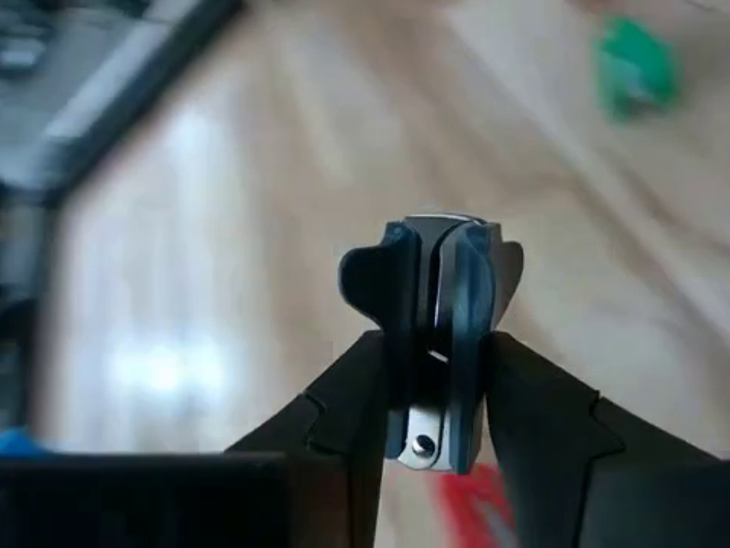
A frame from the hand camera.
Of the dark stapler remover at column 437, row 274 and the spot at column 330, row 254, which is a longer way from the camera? That would be the spot at column 330, row 254.
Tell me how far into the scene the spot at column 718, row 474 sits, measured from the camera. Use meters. That's 0.037 meters.
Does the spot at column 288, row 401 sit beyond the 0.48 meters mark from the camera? no
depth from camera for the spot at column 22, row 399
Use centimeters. It's 40.0 centimeters away.
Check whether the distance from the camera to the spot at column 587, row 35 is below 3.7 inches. no
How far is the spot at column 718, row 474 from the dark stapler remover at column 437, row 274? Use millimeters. Just about 63 millimeters.
